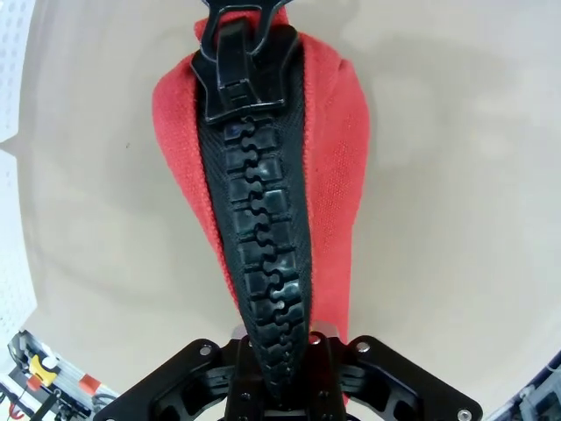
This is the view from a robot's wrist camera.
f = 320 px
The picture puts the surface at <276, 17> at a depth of 79 mm.
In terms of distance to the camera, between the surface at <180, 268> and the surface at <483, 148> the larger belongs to the surface at <180, 268>.
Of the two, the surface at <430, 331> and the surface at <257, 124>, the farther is the surface at <430, 331>.
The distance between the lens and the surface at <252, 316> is 78 mm.
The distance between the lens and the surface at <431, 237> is 166 mm.
